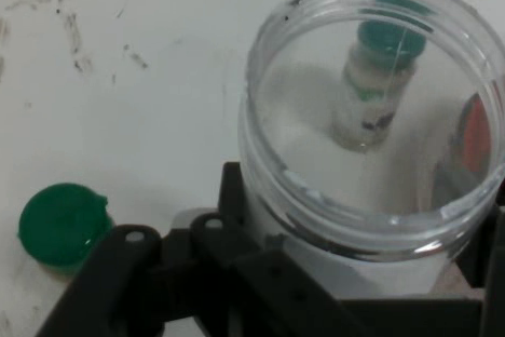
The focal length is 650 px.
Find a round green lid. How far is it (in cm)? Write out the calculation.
Location: (63, 225)
Edge pixels: (34, 259), (90, 189)
Size in pixels = sqrt((90 - 34)^2 + (259 - 189)^2) = 90 px
Actual size: about 3.6 cm
Distance from the camera = focal length * actual size / size in pixels = 650 * 3.6 / 90 = 26.0 cm
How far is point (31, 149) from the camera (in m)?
0.40
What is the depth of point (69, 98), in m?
0.42
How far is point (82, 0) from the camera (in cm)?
46.1
